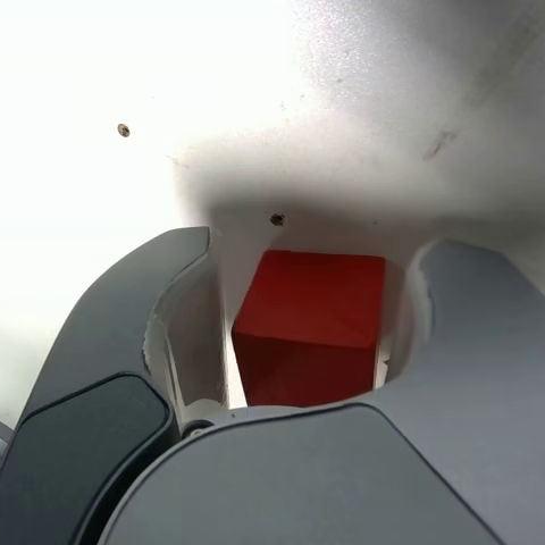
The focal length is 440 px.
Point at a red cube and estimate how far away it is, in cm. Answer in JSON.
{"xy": [311, 327], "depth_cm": 12.0}
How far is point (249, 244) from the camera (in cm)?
15.9
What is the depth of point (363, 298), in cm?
12.7
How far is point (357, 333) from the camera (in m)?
0.116
